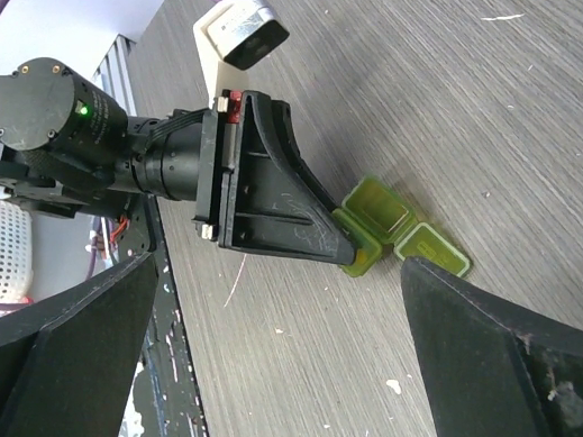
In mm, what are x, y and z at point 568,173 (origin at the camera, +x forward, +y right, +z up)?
(234, 147, 24)

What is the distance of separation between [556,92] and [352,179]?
14.1 cm

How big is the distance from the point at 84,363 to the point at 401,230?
21.9cm

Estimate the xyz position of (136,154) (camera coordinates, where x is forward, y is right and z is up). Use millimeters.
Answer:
(288, -102, 42)

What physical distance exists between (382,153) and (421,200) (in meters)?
0.049

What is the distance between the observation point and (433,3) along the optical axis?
1.020 ft

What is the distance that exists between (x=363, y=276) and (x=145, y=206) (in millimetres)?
317

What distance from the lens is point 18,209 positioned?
2.613 feet

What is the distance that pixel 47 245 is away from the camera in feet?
2.461

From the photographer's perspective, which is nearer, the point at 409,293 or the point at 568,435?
the point at 568,435

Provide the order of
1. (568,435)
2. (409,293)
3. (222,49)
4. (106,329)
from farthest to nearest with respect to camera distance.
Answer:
1. (222,49)
2. (409,293)
3. (106,329)
4. (568,435)

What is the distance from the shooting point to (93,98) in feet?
0.850

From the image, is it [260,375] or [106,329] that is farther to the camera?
[260,375]

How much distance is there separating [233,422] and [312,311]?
4.92 inches

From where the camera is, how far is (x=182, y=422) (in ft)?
1.359

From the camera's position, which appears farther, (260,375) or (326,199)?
(260,375)

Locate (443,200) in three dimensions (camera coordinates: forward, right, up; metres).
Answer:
(0.280, 0.096, 0.011)

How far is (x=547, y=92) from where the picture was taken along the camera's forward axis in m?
0.249

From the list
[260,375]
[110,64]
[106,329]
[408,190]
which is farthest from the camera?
[110,64]

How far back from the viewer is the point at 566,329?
0.083 m

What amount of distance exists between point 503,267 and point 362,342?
0.105 metres

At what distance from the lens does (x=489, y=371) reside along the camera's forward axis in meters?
0.086

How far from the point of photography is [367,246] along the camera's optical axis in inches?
10.98
